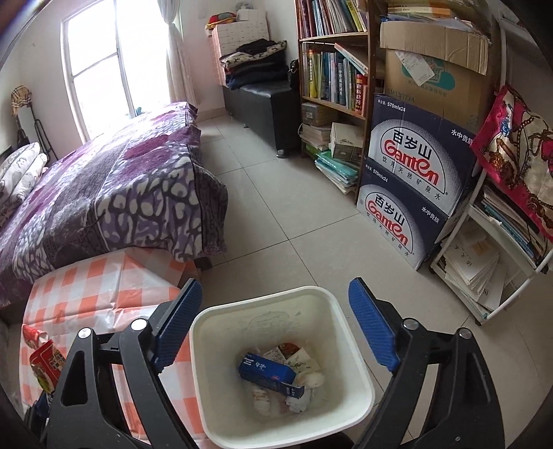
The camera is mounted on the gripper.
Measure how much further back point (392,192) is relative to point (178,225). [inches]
Something like 6.5 in.
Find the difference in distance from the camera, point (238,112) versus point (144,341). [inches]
Just about 59.8 in.
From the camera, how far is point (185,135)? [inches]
Close to 25.9 in.
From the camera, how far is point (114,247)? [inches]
Around 16.6 in.
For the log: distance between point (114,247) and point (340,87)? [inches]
Approximately 38.0 in.
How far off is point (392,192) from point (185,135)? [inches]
approx 28.6 in
